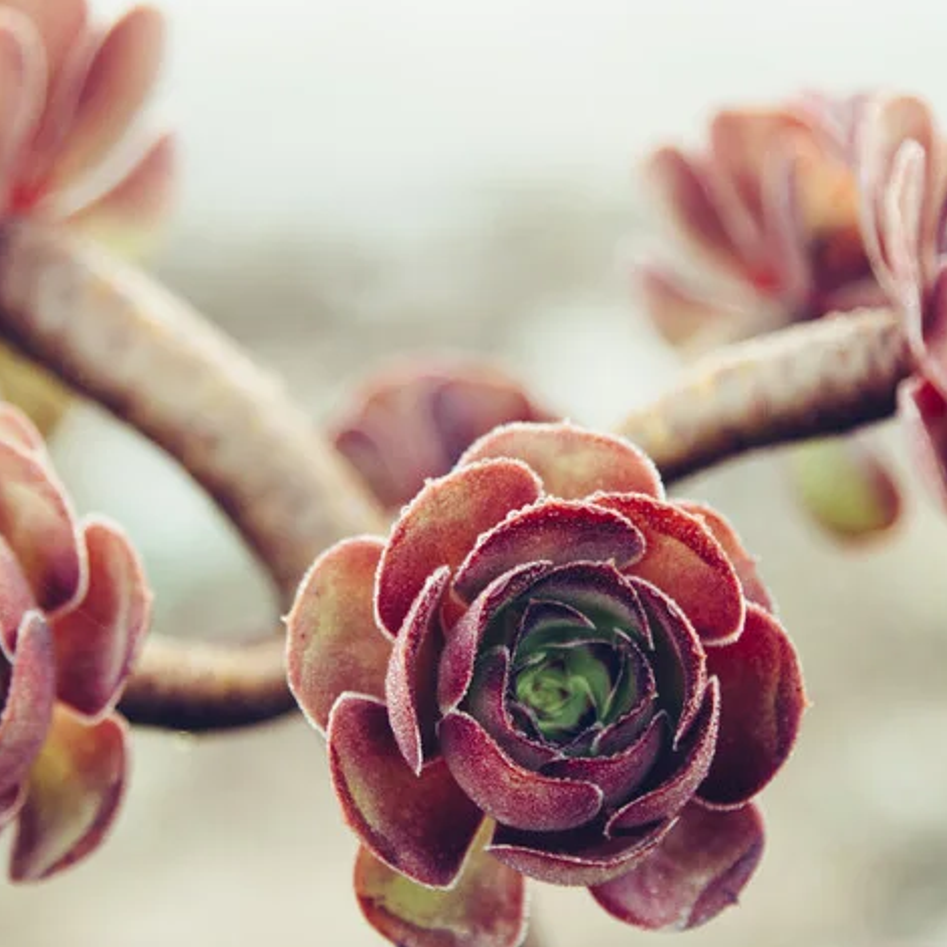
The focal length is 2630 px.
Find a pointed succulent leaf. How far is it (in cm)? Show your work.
Position in the image: (397, 796)
Edge pixels: (333, 708), (456, 877)
Span in the image = sqrt((456 - 333)**2 + (877 - 708)**2) = 209 px
True span ~ 3.0 cm
Depth = focal length * true span / span in the image = 2630 * 3.0 / 209 = 37.8 cm
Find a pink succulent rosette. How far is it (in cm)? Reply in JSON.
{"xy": [545, 694], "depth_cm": 38.1}
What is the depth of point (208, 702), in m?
0.42
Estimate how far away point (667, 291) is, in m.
0.55
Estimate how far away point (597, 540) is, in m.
0.37
